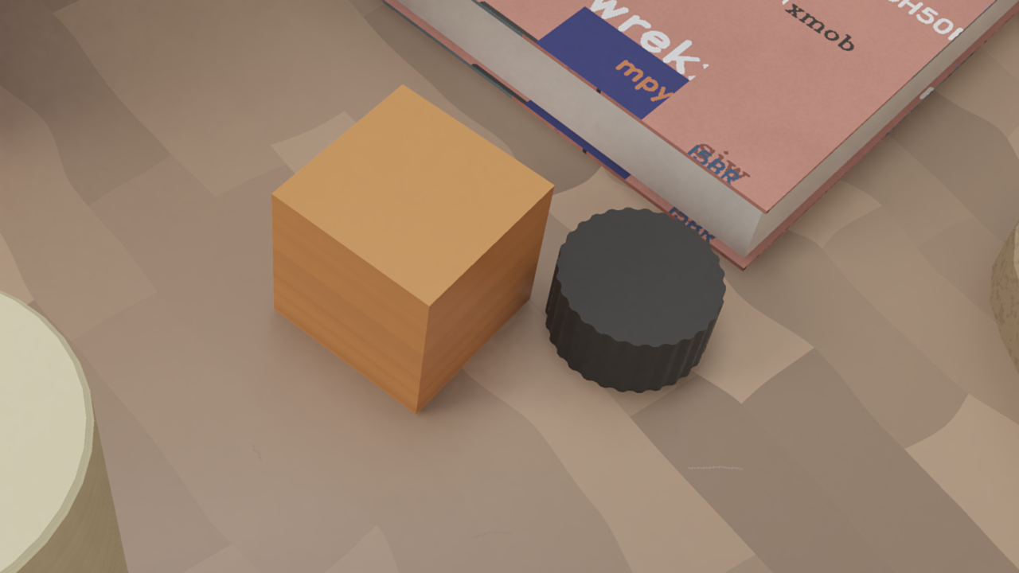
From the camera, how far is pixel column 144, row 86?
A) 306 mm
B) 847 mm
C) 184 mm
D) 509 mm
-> A
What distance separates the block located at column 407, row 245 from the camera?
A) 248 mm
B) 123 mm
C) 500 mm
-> A
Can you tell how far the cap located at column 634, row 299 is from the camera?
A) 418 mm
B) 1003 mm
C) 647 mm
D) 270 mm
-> D
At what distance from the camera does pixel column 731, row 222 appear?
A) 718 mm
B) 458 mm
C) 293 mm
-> C
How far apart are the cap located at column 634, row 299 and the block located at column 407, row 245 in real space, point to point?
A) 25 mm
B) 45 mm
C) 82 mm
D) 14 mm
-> B
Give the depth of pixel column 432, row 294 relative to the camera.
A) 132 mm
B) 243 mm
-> B
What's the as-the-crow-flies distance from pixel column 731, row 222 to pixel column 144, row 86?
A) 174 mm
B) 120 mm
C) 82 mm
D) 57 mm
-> B
